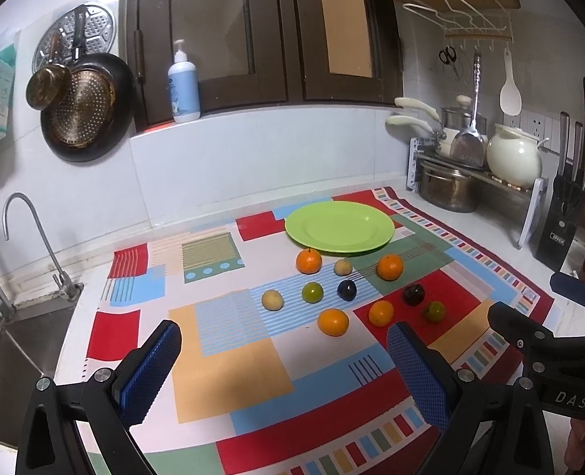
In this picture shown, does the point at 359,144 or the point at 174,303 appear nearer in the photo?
the point at 174,303

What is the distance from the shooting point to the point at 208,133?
456 millimetres

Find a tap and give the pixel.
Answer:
(42,231)

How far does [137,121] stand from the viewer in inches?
16.89

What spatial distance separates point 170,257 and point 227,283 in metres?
0.16

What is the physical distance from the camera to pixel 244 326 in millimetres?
298

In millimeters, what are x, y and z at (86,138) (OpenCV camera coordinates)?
(-379, -193, 318)

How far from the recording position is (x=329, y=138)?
1.853ft

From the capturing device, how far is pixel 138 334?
0.28 m

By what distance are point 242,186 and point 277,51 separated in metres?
0.35

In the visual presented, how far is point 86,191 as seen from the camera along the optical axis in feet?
1.27

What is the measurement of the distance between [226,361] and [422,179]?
66.2cm

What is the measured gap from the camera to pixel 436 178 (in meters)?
0.56

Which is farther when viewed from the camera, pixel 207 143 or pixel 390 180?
pixel 390 180

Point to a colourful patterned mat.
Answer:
(226, 366)

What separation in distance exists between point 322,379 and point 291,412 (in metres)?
0.05

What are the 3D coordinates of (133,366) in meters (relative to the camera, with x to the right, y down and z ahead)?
(-0.055, 0.044, 0.065)

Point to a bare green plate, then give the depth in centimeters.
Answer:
(340, 228), 50.3 centimeters

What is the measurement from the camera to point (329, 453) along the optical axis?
0.15 meters
